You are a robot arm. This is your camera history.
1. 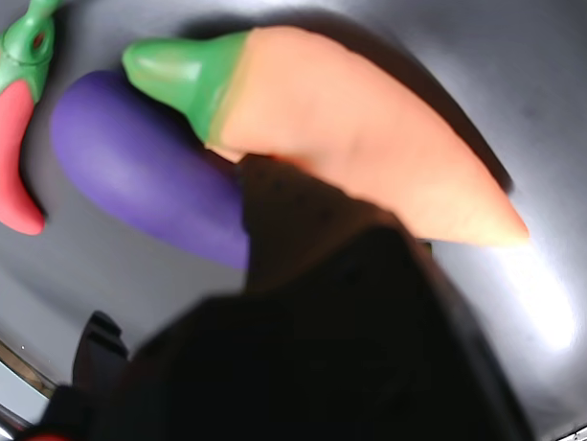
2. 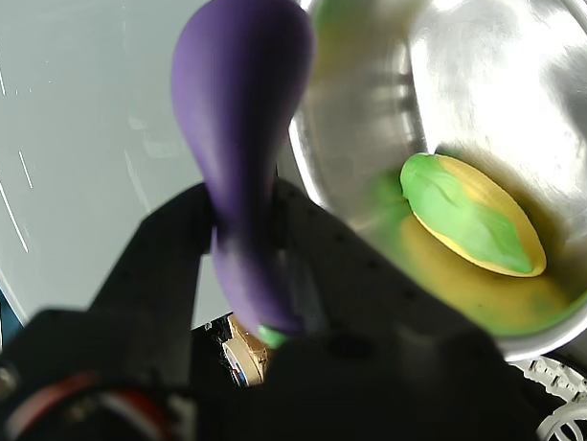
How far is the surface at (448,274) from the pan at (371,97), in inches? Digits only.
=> 5.0
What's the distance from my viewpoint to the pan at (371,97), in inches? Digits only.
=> 10.5
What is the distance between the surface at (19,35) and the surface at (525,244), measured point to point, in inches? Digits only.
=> 17.8
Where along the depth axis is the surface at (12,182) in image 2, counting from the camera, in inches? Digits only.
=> 13.5
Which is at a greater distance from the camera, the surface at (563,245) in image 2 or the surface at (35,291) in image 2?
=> surface at (35,291) in image 2
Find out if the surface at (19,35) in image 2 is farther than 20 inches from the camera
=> No.
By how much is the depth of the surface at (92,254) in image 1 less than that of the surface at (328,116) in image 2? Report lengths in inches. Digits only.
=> 2.6
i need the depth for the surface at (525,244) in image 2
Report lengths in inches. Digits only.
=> 8.2
